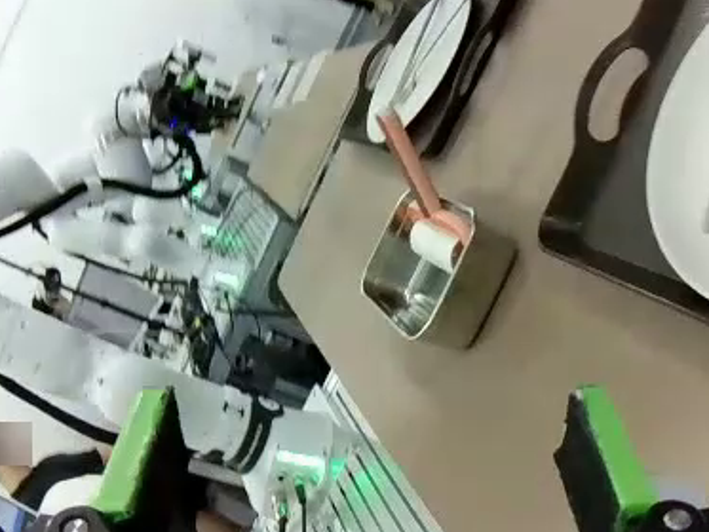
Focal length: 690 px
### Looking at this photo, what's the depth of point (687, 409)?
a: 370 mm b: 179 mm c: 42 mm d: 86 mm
a

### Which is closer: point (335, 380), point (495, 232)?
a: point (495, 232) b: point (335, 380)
a

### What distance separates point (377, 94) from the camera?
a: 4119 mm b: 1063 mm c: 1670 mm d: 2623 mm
b

